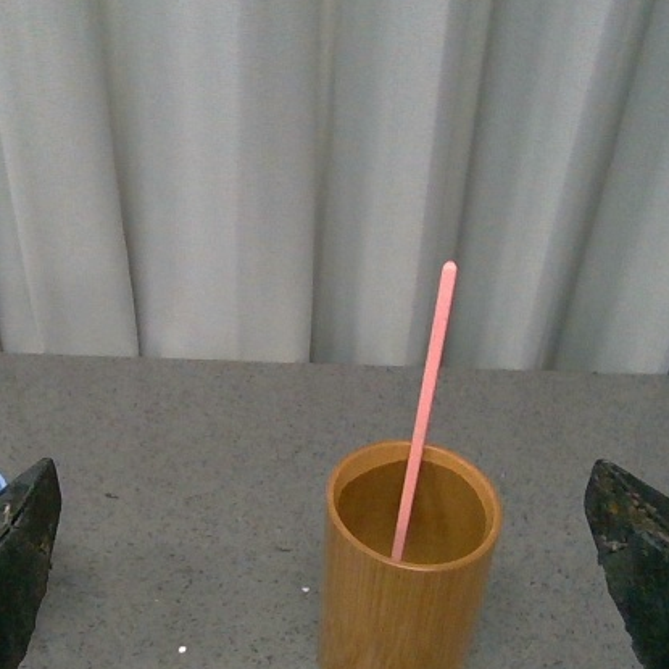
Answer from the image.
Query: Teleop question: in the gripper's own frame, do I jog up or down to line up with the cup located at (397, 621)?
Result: down
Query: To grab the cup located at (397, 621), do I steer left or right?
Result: right
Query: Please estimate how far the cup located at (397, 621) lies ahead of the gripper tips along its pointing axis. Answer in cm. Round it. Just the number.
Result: 11
